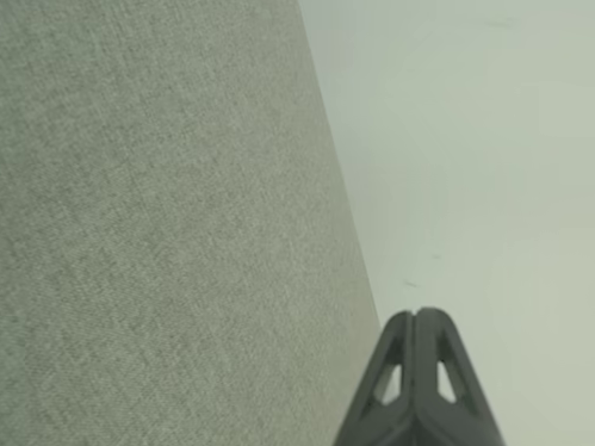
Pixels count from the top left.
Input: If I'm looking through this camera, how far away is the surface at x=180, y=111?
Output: 26cm
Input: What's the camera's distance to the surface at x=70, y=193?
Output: 20cm
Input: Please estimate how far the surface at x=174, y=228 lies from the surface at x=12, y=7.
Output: 9cm
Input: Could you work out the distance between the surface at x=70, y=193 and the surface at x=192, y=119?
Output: 8cm
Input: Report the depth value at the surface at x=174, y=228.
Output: 24cm
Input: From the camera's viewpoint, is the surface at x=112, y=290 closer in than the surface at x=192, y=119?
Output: Yes
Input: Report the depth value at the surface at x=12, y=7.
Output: 20cm
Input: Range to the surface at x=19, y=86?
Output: 19cm
